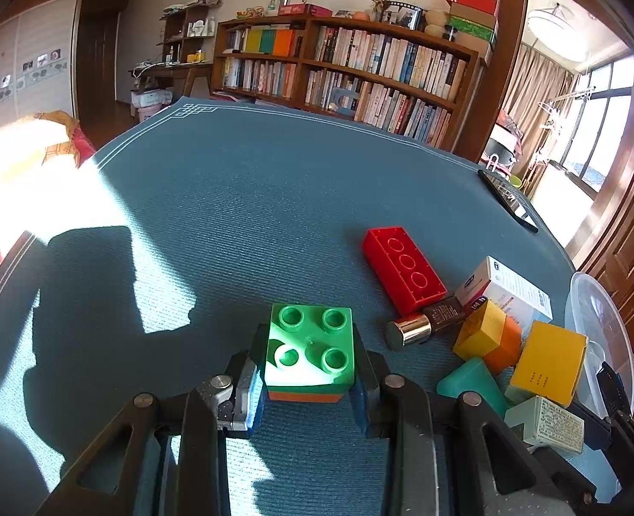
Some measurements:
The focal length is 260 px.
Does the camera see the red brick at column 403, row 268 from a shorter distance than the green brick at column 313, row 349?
No.

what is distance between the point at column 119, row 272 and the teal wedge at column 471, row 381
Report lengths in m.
0.229

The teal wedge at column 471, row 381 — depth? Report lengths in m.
0.121

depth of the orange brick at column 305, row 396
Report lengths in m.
0.092

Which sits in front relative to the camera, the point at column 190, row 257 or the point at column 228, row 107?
point at column 190, row 257

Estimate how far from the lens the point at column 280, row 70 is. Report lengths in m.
1.215

